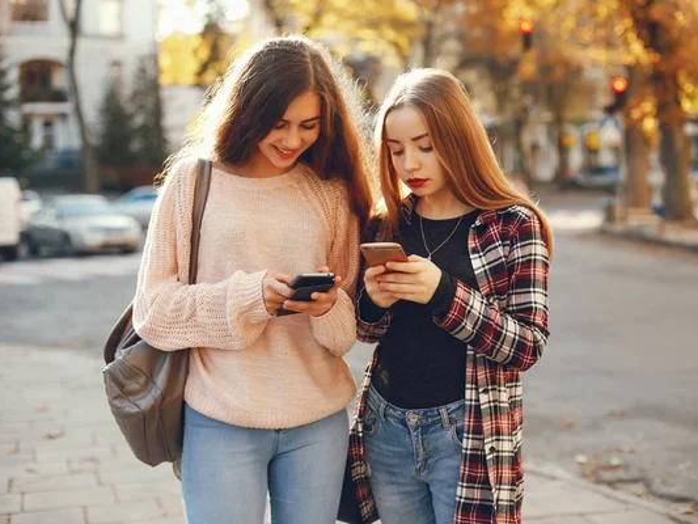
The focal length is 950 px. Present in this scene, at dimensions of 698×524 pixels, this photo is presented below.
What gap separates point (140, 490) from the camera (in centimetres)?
514

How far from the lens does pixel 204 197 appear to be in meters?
2.65

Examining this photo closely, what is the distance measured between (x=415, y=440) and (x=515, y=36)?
113 ft

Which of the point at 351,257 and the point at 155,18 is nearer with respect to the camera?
the point at 351,257

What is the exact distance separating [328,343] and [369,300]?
17cm

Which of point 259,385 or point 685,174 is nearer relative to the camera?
point 259,385

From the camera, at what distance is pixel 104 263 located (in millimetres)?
19393

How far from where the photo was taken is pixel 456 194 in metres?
2.64

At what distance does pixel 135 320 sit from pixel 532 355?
1.09 meters

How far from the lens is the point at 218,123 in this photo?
2.72m

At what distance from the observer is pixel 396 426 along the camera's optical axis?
2.67 metres

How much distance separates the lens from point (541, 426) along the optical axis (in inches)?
266

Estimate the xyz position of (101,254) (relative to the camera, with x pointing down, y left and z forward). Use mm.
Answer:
(-163, 5600, 21624)

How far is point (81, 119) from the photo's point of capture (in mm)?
31890

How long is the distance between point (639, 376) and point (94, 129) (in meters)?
38.5

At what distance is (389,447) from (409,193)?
0.75 m

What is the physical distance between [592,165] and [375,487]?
195ft

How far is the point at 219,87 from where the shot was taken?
9.63 feet

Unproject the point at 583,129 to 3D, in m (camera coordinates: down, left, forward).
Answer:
(-8.62, -15.20, 61.35)

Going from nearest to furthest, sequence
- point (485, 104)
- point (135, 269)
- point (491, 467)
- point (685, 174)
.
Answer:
1. point (491, 467)
2. point (135, 269)
3. point (685, 174)
4. point (485, 104)

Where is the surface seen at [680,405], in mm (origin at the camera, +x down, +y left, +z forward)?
(1103, -2548, 7266)

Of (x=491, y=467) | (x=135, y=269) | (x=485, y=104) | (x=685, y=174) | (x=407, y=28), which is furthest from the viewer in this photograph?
(x=485, y=104)

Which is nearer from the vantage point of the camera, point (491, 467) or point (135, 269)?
point (491, 467)
